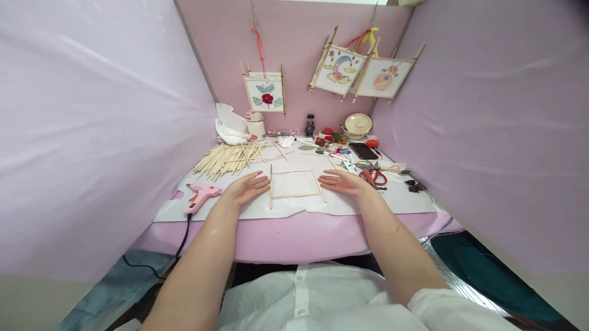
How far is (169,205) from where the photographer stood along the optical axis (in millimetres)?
410

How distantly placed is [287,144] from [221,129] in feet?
1.058

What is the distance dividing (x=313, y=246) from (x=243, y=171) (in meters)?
0.381

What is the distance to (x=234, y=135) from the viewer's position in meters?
0.704

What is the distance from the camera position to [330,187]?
1.480 ft

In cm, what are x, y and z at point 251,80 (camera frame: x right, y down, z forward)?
(-16.2, -39.5, 52.1)

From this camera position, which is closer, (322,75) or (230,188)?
(230,188)

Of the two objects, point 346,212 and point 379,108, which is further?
point 379,108

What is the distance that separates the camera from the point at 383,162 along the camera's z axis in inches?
23.55

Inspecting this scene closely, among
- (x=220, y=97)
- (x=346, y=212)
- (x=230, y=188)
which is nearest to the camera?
(x=230, y=188)

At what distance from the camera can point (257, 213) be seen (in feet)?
1.277

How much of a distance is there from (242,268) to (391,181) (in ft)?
1.965

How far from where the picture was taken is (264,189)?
44.5 centimetres

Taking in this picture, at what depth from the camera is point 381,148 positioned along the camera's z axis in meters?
0.708

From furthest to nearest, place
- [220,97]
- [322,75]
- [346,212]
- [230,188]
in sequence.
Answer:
[220,97] → [322,75] → [346,212] → [230,188]

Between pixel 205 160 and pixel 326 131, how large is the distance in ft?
2.004

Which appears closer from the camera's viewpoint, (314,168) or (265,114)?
(314,168)

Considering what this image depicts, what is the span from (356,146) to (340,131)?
16.4 cm

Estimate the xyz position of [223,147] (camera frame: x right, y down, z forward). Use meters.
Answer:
(-0.340, -0.108, 0.674)

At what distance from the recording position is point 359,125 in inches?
29.13

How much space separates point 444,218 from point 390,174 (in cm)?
21.7

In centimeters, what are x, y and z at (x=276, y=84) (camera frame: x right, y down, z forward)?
(-7.6, -39.1, 53.6)

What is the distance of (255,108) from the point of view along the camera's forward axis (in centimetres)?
59.7
